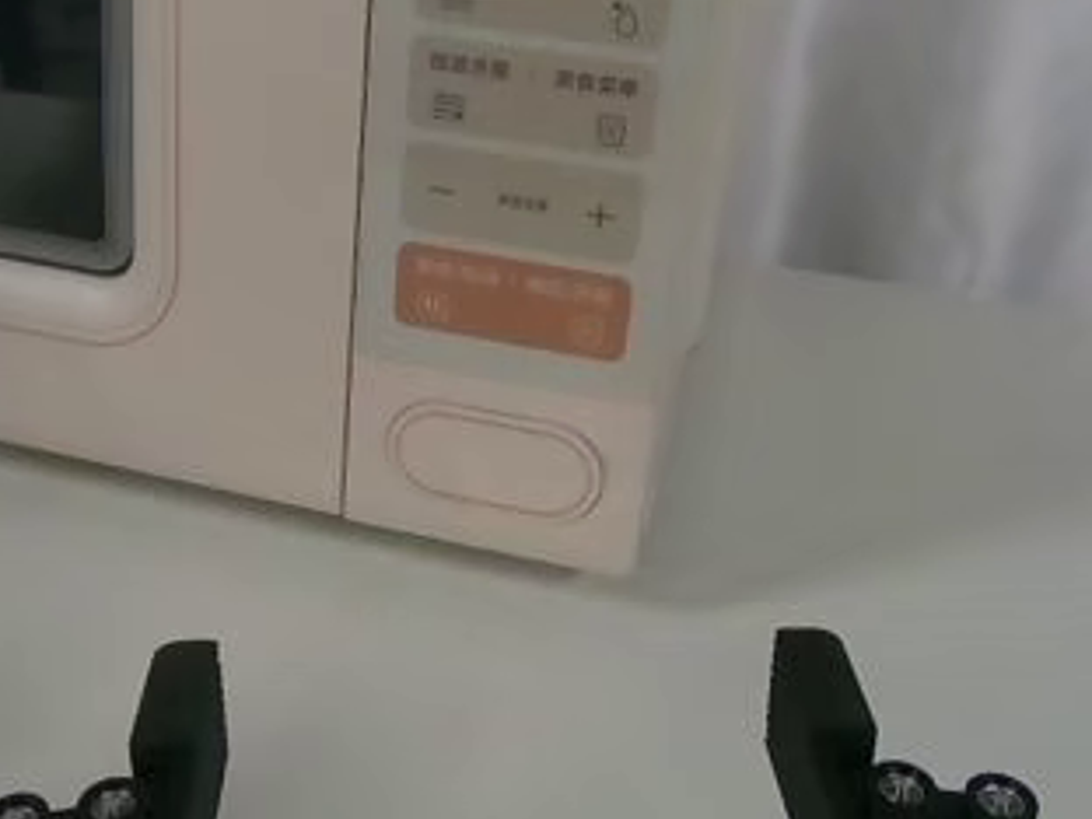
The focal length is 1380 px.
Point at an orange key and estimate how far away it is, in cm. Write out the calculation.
Position in the image: (516, 306)
Edge pixels: (398, 283), (626, 321)
Size in the image = sqrt((626 - 398)^2 + (321 - 283)^2) = 231 px
True size: about 5.7 cm
Distance = focal length * true size / size in the image = 1380 * 5.7 / 231 = 34.1 cm
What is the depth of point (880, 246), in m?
0.673
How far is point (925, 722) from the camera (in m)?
0.346
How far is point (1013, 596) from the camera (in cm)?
39.6
